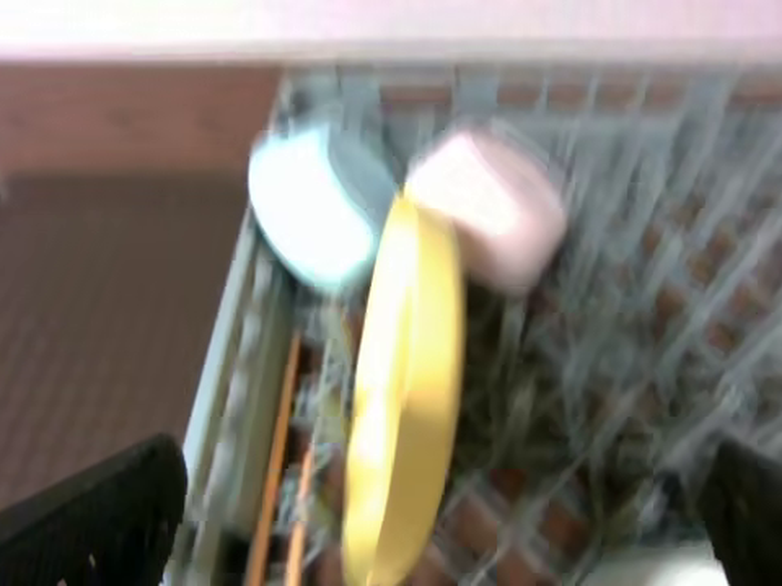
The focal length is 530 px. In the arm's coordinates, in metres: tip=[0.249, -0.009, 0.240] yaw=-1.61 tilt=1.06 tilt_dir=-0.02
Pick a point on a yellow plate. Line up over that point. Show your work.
Yellow plate: pixel (409, 355)
Spot straight below the gripper: below the image
Offset right in the image ≈ -0.012 m
Offset up in the image ≈ 0.061 m
Image right, in the arm's axes = (cos(yaw), sin(yaw)) = (cos(-1.61), sin(-1.61)) = (-0.039, -0.999)
Image up, in the arm's axes = (-sin(yaw), cos(yaw)) = (0.999, -0.039)
Move = offset right · image right + offset up · image up = -0.012 · (-0.039, -0.999) + 0.061 · (0.999, -0.039) = (0.061, 0.010) m
Goal = tip + move = (0.249, -0.009) + (0.061, 0.010) = (0.310, 0.001) m
Length of the move = √(0.061² + 0.010²) = 0.062 m
Lined up before moving (within 0.02 m)? 0.062 ≥ 0.02, so no
